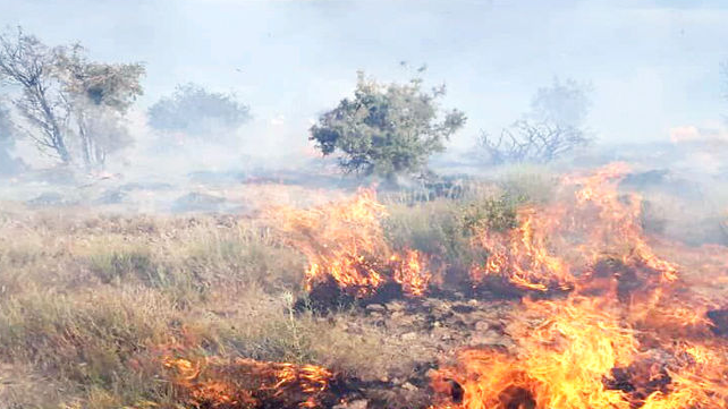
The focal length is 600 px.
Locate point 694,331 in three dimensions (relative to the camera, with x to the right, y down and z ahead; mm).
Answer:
(3619, 1390, 6329)

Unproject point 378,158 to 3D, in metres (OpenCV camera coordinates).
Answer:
(0.42, -1.32, 17.06)

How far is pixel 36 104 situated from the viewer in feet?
64.8

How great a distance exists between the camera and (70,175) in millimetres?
20748

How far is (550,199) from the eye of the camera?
443 inches

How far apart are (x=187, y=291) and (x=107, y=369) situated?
6.45 ft

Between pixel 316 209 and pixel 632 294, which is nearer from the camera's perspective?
pixel 632 294

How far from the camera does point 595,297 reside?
7.29 metres

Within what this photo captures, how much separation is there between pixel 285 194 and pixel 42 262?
9.33 metres

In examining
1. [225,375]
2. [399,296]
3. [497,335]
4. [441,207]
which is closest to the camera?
[225,375]

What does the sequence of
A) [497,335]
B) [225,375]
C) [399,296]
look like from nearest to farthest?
[225,375] → [497,335] → [399,296]

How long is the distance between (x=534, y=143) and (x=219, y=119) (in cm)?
1547

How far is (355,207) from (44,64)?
13.5 metres

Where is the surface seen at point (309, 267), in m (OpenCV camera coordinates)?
(-0.74, 0.87, 8.15)

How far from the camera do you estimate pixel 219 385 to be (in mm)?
5015

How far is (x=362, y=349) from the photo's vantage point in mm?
5816

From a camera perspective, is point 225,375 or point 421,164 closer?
point 225,375

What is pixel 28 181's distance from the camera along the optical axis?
21263mm

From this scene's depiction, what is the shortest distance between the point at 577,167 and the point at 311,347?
18.3 metres

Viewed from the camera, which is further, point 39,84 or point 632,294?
point 39,84

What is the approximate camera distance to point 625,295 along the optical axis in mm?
7343

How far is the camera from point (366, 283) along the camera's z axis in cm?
788

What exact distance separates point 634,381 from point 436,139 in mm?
13518
